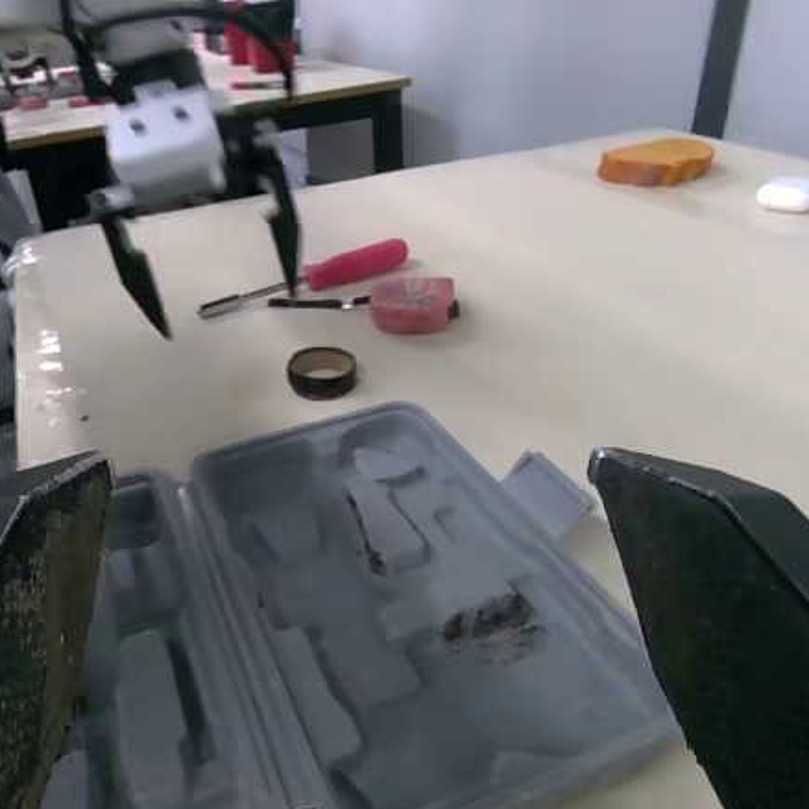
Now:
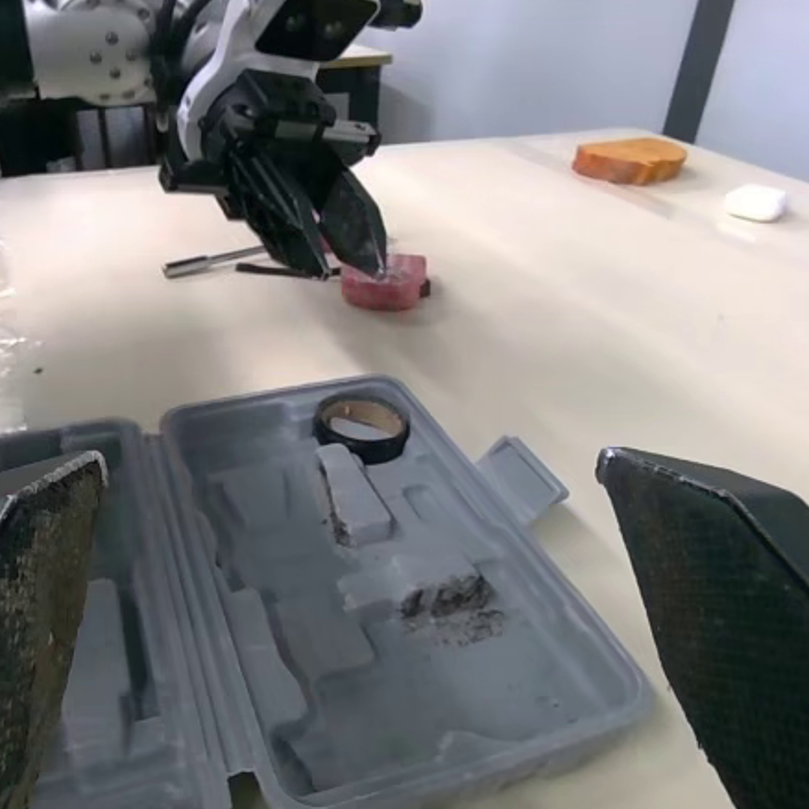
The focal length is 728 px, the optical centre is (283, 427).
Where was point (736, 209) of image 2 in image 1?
[769, 203]
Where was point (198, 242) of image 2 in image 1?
[230, 282]
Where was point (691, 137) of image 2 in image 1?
[719, 133]
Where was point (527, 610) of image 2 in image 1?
[567, 627]
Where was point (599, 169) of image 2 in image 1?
[625, 173]
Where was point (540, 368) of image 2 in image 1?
[572, 382]
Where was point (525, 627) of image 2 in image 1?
[566, 644]
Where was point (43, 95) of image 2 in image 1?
moved
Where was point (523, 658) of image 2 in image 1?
[565, 675]
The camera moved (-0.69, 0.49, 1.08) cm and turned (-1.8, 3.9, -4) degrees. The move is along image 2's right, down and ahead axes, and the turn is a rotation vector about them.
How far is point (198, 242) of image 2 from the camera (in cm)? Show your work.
Same point in image 1: (230, 282)
Lens distortion: small
Without the rotation = (230, 282) rotated by (1.8, -3.9, 4) degrees = (191, 252)
Parallax in y = 252 - 242 = 10 px
Pixels from centre = 252 - 427 = -175 px
Depth = (focal length * move down - pixels from centre * move ahead) / parallax = (728 * 0.49 - (-175) * 1.08) / 10 = (356.72 - (-189)) / 10 = 545.72 / 10 = 54.6 cm
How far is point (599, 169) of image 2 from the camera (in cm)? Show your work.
Same point in image 1: (625, 173)
Lens distortion: small
Without the rotation = (625, 173) rotated by (1.8, -3.9, 4) degrees = (587, 178)
Parallax in x = 587 - 599 = -12 px
Pixels from centre = 587 - 283 = 304 px
Depth = (focal length * move right - pixels from centre * move ahead) / parallax = (728 * (-0.69) - 304 * 1.08) / (-12) = (-502.32 - 328.32) / (-12) = -830.64 / (-12) = 69.2 cm
